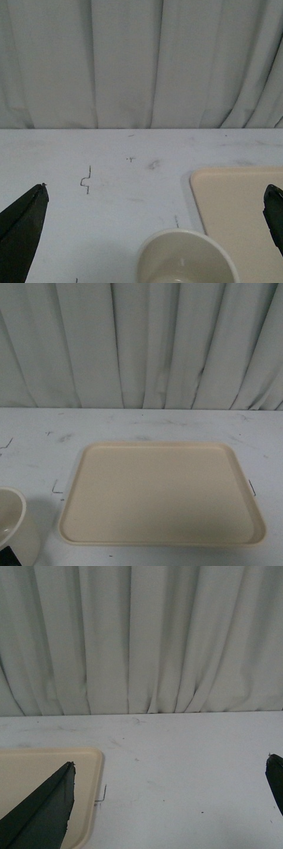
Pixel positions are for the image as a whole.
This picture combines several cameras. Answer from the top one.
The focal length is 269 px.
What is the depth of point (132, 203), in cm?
42.5
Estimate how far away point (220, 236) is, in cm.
37.3
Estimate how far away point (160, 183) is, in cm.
46.4
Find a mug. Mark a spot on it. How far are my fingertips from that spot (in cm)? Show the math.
Where the fingertips would meet: at (149, 182), depth ≈ 10.2 cm
Mug: at (185, 257), depth ≈ 30.1 cm
Forward = object depth − fingertip depth = 30.1 − 10.2 = 19.9 cm
Right of the fingertips ≈ 5.8 cm
Down from the fingertips ≈ 12.8 cm
Straight-line distance = √(forward² + right² + down²) = √(19.9² + 5.8² + 12.8²) = 24.4 cm
